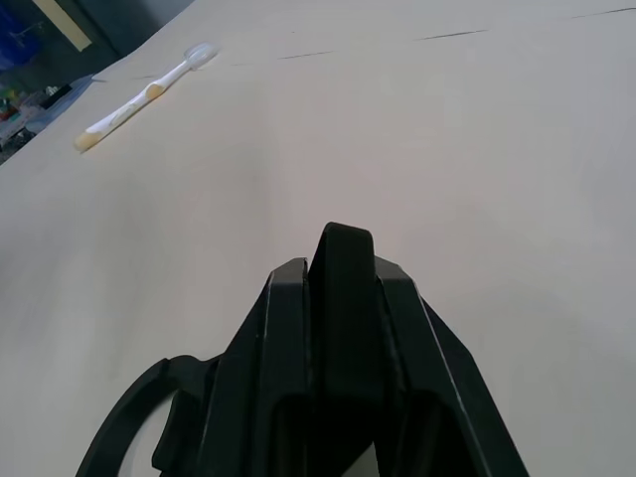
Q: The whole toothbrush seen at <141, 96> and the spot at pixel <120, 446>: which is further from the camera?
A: The whole toothbrush seen at <141, 96> sits farther back.
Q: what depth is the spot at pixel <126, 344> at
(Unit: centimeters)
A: It's roughly 19.2 centimeters from the lens.
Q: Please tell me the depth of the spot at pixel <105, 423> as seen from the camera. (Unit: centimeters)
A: 13.3 centimeters.
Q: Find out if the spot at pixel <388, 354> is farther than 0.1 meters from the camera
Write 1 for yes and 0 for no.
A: 0
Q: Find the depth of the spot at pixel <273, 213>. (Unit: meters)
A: Somewhere near 0.202 meters.
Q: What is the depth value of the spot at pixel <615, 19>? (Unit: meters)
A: Maybe 0.192 meters.
